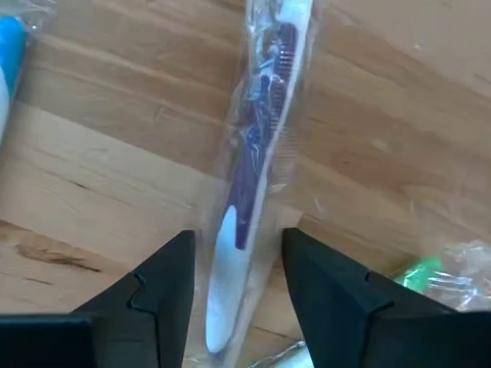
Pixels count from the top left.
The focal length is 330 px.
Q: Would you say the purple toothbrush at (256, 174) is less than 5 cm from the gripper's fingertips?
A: yes
